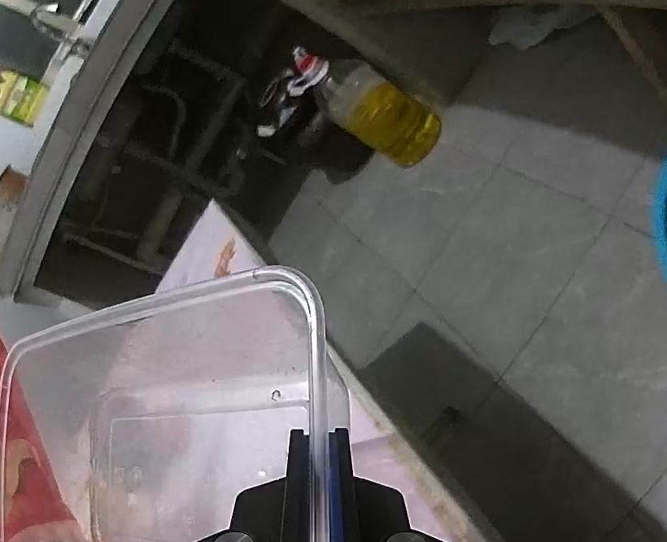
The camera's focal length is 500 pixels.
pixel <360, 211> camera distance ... 1.282m
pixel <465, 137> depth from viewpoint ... 1.050m
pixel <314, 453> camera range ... 0.107m
